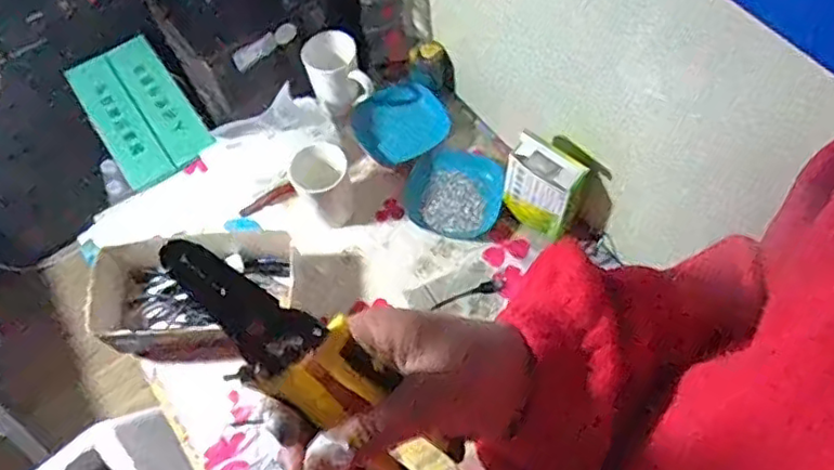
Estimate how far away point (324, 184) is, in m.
0.935
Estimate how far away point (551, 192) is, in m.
0.903
